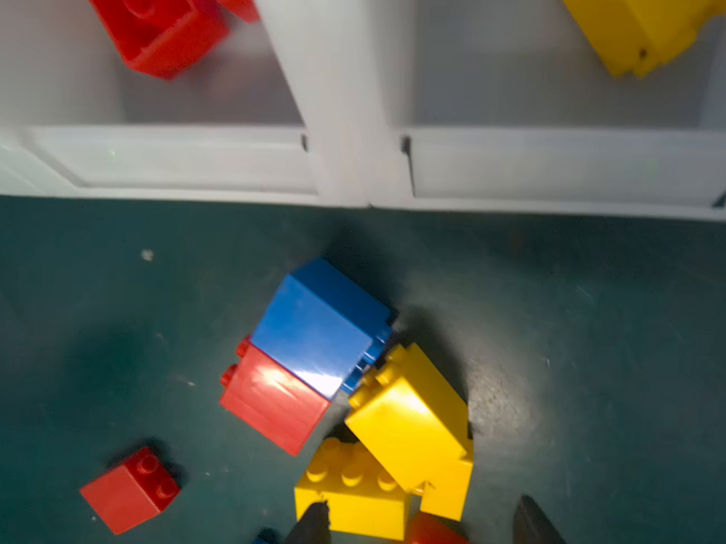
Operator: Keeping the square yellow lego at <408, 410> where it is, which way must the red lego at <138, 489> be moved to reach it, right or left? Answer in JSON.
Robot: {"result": "right"}
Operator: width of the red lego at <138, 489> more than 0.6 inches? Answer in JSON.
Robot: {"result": true}
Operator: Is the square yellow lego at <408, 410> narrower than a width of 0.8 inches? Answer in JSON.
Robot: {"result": false}
